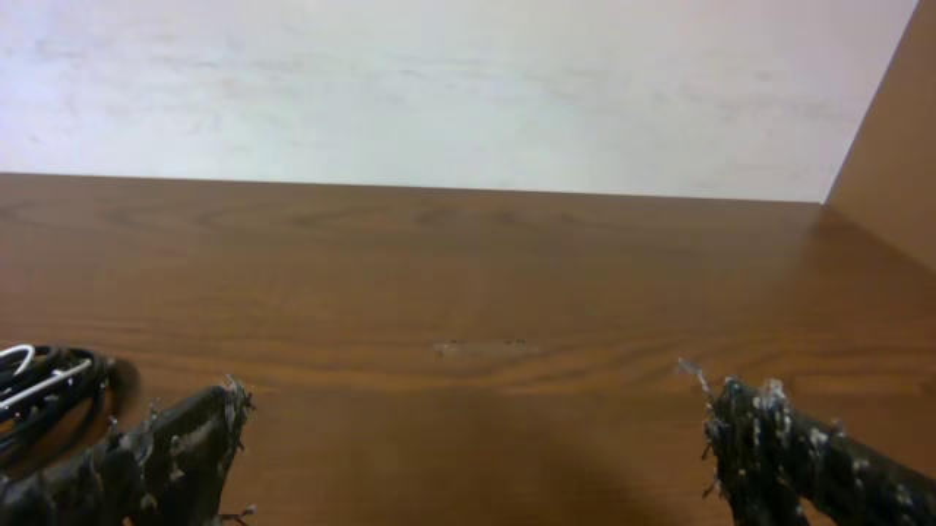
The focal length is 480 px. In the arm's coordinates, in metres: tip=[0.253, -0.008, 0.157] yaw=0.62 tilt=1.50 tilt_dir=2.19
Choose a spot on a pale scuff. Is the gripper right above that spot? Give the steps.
Pale scuff: at (476, 348)
Going straight down, the gripper lands: below the picture
Gap right in the picture ≈ 0.012 m
Gap up in the picture ≈ 0.213 m
Picture right, in the arm's axes = (cos(yaw), sin(yaw)) = (cos(0.62), sin(0.62)) = (0.814, 0.581)
Picture up, in the arm's axes = (-sin(yaw), cos(yaw)) = (-0.581, 0.814)
Move = gap right × picture right + gap up × picture up = 0.012 × (0.814, 0.581) + 0.213 × (-0.581, 0.814) = (-0.114, 0.180) m
Target = tip + move = (0.253, -0.008) + (-0.114, 0.180) = (0.139, 0.172) m
Length of the move = √((-0.114)² + 0.180²) = 0.213 m
Lined up (within 0.02 m)? 0.213 ≥ 0.02, so no
